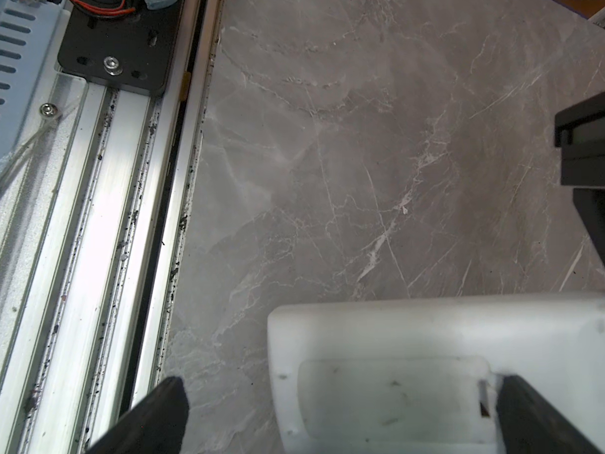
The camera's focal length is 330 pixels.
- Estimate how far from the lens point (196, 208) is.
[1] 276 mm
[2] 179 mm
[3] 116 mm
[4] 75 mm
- 1
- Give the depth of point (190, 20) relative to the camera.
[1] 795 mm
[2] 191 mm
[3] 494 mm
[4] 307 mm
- 4
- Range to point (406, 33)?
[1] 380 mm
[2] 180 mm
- 1
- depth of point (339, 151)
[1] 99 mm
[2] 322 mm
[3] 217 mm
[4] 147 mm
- 2
